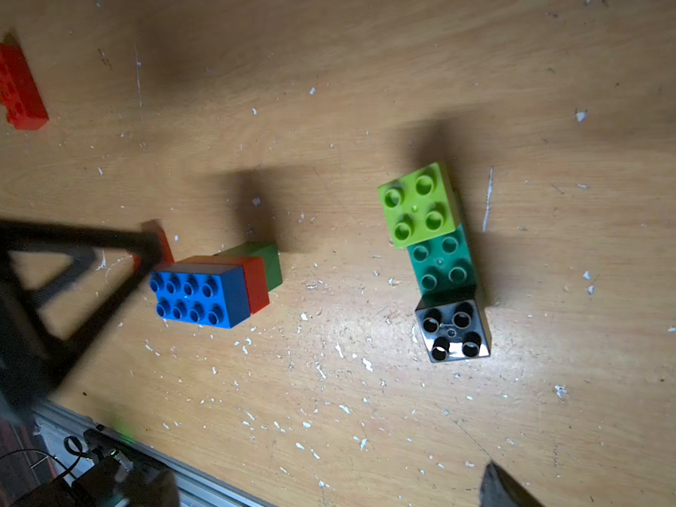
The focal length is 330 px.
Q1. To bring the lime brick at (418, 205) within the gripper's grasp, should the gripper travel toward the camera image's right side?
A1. yes

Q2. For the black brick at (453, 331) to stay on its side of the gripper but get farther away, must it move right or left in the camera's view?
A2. right

